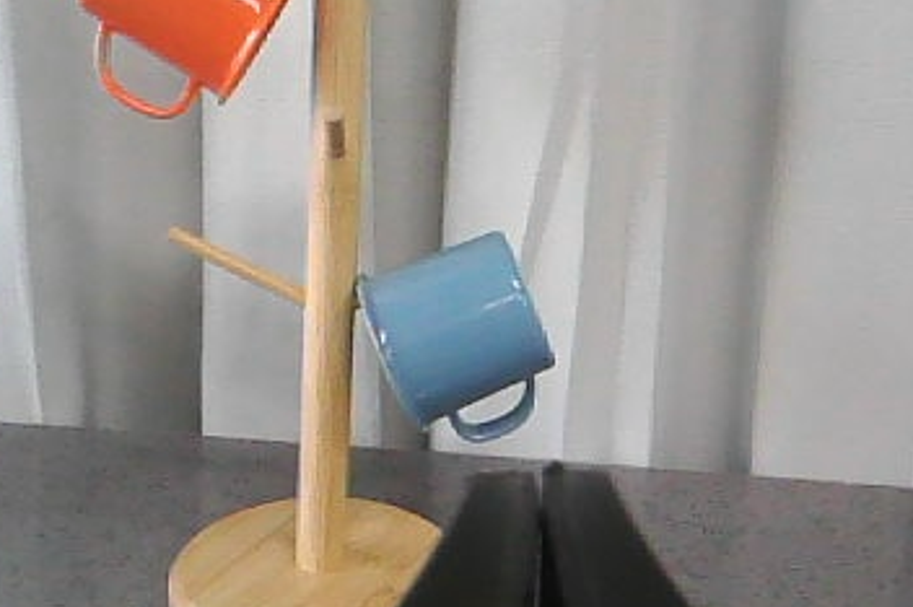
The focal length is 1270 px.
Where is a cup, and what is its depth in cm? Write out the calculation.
Location: (452, 322)
Endpoints: (387, 373), (538, 317)
Size in pixels = √((538 − 387)² + (373 − 317)²) = 161 px
Physical size ≈ 6.8 cm
Distance from the camera = focal length × physical size / size in pixels = 1270 × 6.8 / 161 = 53.6 cm
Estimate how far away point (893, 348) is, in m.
0.704
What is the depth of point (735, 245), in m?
0.716
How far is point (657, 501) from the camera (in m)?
0.690
